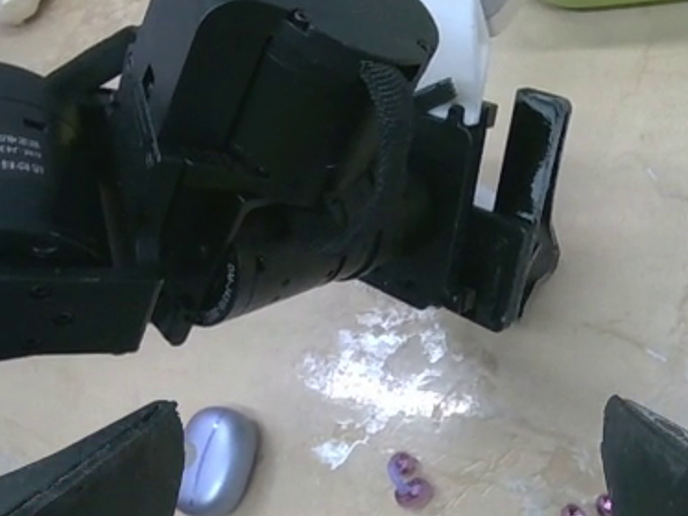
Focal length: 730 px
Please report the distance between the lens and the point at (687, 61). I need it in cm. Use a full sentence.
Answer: Measured from the camera, the point at (687, 61) is 39.3 centimetres away.
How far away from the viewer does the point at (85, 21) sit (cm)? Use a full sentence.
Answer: The depth at the point at (85, 21) is 69.4 centimetres.
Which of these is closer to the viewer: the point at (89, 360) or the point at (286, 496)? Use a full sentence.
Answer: Weighing the point at (89, 360) against the point at (286, 496) for camera distance, the nearer is the point at (286, 496).
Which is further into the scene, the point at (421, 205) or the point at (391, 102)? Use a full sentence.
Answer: In this photo, of the point at (421, 205) and the point at (391, 102), the more distant one is the point at (421, 205).
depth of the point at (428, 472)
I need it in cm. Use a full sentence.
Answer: From the lens, the point at (428, 472) is about 36.3 centimetres away.
